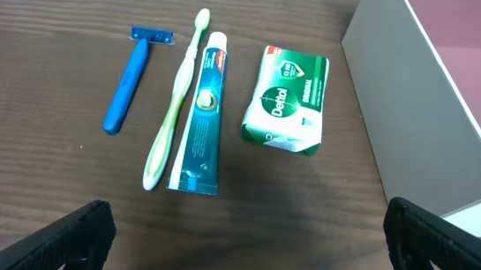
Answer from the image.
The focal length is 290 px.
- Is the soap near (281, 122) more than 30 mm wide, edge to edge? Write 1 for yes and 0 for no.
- 1
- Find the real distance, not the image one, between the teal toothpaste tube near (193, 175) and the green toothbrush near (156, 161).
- 29 mm
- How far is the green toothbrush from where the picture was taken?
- 202 mm
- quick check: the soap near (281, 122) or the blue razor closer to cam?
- the soap
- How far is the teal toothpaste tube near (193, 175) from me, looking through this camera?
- 198 mm
